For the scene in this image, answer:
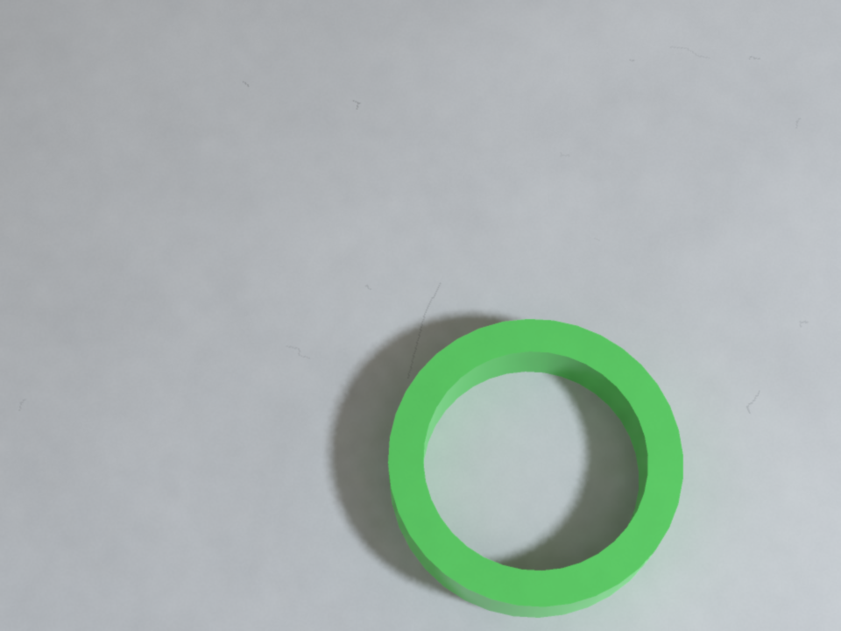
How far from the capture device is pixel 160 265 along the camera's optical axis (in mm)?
598

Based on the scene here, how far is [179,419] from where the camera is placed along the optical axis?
579mm

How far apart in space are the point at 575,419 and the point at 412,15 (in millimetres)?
172

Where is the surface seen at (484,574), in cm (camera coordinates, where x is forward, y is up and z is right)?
(53.7, -8.5, 2.1)

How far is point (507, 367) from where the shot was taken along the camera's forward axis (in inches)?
22.73

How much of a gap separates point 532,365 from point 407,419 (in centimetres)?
5.3

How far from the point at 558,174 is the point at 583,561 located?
152 mm

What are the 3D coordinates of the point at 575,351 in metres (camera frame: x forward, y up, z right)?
(0.562, -0.013, 0.054)

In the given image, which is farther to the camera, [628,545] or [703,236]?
[703,236]

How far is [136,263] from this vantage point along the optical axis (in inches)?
23.54

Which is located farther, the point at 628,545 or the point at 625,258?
the point at 625,258

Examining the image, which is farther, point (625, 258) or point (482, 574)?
point (625, 258)

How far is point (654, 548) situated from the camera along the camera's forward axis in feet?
1.773

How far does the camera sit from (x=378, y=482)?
0.572 metres

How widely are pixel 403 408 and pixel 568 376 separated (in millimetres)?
65

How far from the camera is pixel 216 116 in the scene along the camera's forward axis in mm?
617

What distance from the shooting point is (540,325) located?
565 mm

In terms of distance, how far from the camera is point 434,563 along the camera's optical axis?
53.8 centimetres

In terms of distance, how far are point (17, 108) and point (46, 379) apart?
109mm

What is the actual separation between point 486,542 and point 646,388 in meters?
0.077

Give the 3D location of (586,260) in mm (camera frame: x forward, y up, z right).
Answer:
(599, 20, 61)
